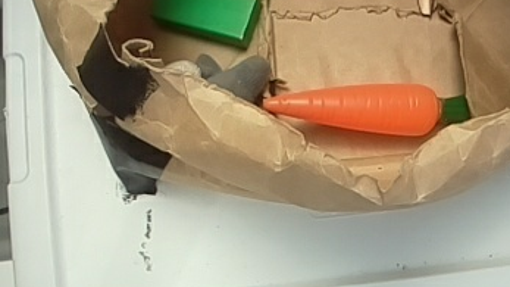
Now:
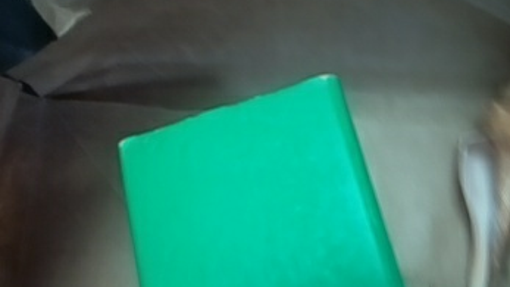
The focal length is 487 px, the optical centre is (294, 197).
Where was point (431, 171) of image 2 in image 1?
out of view
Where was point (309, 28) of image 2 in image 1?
out of view
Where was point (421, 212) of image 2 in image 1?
out of view
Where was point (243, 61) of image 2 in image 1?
out of view
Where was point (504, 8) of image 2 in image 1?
out of view
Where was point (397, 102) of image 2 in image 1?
out of view
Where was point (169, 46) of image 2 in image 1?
out of view
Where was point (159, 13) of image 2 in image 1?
out of view
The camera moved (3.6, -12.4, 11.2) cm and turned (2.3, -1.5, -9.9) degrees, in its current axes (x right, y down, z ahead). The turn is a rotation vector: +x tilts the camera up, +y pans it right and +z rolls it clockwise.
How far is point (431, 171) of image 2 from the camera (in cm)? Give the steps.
Same point in image 1: out of view, so can't triangulate
Estimated depth: about 19.3 cm
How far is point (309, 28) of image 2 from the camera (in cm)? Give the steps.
Same point in image 1: out of view, so can't triangulate
Estimated depth: about 18.1 cm
